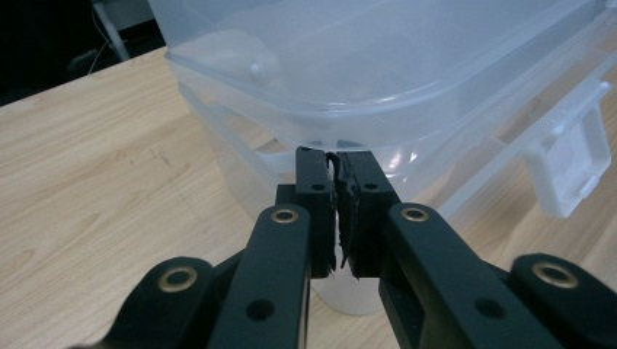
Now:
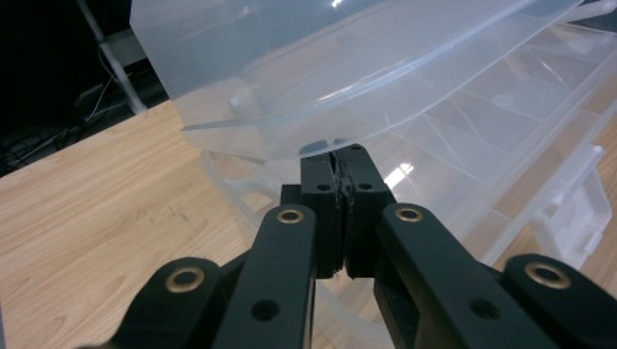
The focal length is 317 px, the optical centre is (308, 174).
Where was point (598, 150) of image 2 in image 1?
[605, 86]
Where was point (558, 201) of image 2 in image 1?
[558, 131]
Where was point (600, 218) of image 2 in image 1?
[597, 166]
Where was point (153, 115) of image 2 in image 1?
[141, 63]
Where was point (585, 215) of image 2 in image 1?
[583, 160]
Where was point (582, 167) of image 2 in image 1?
[586, 101]
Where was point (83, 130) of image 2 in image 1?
hidden
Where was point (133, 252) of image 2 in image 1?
[109, 191]
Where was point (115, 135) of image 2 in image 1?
[99, 81]
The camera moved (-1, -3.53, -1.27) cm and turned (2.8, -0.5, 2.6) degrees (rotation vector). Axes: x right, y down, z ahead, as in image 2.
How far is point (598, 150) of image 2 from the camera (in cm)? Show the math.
Match in image 1: (605, 86)
Lens distortion: small
With the camera's turn undone = (605, 86) rotated by (-2.8, 0.5, -2.6) degrees = (602, 89)
Disparity in y = 89 − 150 = -61 px
Pixels from centre = 89 − 174 = -85 px
Depth = (focal length × move down − pixels from centre × move ahead) ÷ disparity = (317 × (-3.53) − (-85) × (-1.27)) ÷ (-61) = (-1119.01 − 107.95) ÷ (-61) = -1226.96 ÷ (-61) = 20.1 cm
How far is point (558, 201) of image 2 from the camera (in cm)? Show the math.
Match in image 1: (558, 131)
Lens distortion: small
With the camera's turn undone = (558, 131) rotated by (-2.8, 0.5, -2.6) degrees = (559, 135)
Disparity in y = 135 − 201 = -66 px
Pixels from centre = 135 − 174 = -39 px
Depth = (focal length × move down − pixels from centre × move ahead) ÷ disparity = (317 × (-3.53) − (-39) × (-1.27)) ÷ (-66) = (-1119.01 − 49.53) ÷ (-66) = -1168.54 ÷ (-66) = 17.7 cm
